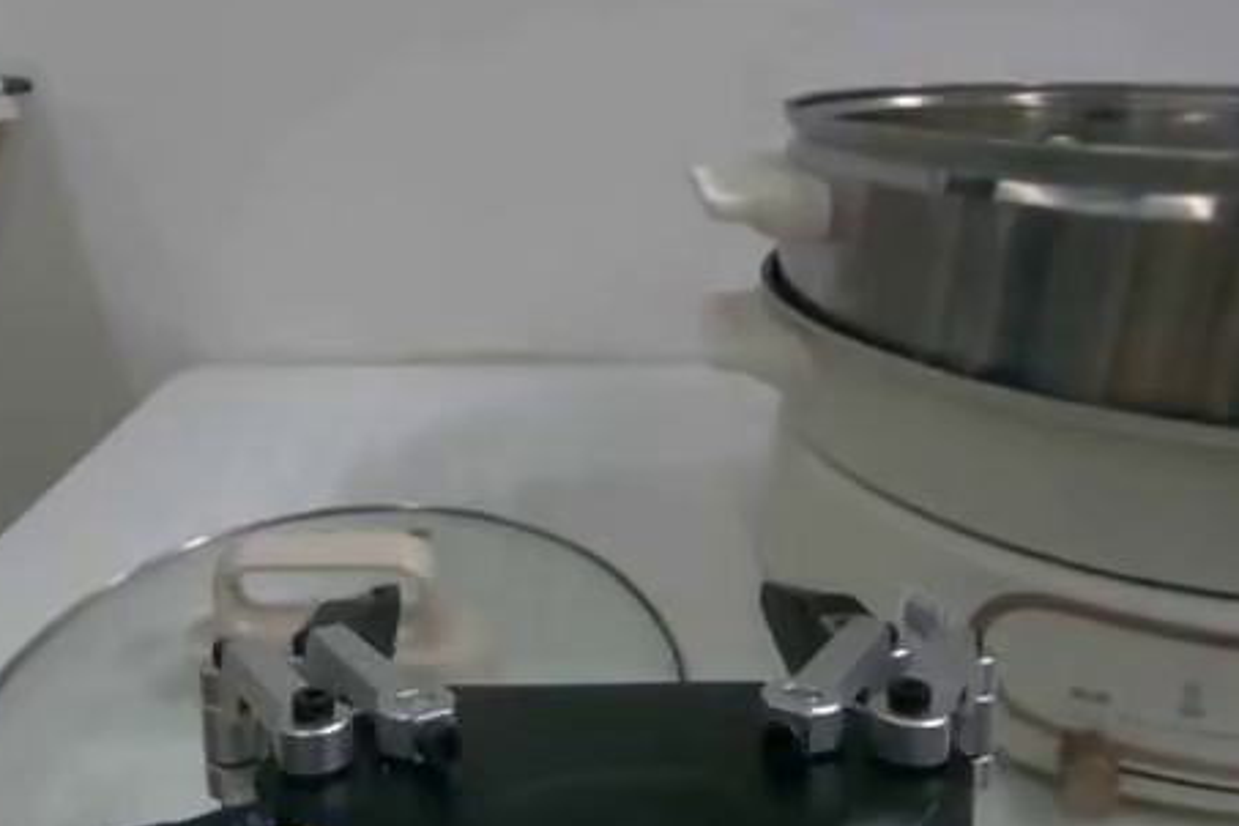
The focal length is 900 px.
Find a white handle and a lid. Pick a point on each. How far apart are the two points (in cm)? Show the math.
White handle: at (761, 192), depth ≈ 33.3 cm
Lid: at (75, 748), depth ≈ 34.0 cm
Offset across the image ≈ 33.4 cm
Depth offset = 34.0 - 33.3 = 0.7 cm
Distance = sqrt(offset across the image^2 + depth offset^2) = sqrt(33.4^2 + 0.7^2) = 33.4 cm
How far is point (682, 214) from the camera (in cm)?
66.0
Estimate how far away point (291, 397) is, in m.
0.652
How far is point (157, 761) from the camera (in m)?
0.334
